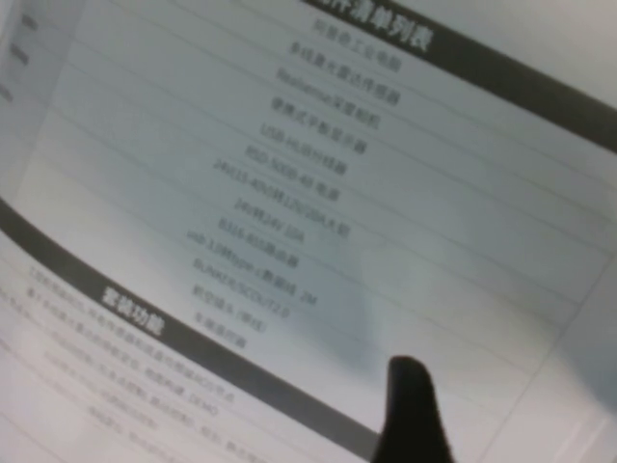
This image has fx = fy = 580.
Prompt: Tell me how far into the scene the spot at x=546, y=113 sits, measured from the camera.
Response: ~4.7 inches.

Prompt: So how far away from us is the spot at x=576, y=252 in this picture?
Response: ~4.7 inches.

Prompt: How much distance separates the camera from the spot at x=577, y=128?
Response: ~4.6 inches.

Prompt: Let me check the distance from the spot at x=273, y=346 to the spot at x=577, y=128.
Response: ~3.2 inches.

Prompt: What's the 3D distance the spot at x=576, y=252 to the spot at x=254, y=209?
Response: ~2.8 inches.

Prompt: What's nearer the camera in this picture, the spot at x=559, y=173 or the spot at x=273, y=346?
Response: The spot at x=559, y=173.

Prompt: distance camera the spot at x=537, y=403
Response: ~4.9 inches.

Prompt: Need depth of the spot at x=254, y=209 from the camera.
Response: ~5.5 inches.

